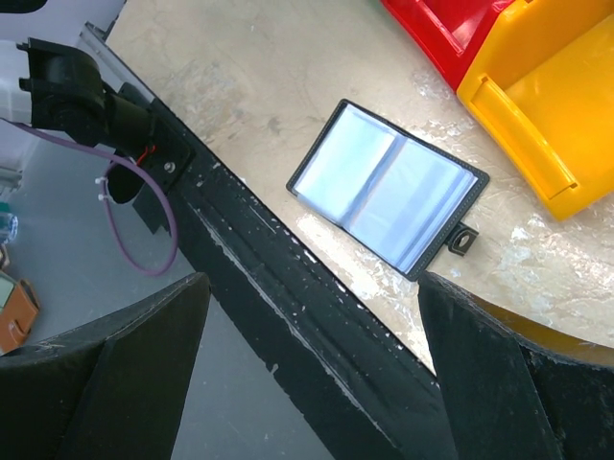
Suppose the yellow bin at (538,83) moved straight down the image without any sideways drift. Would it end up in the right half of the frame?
yes

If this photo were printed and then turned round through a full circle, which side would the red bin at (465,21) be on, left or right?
right

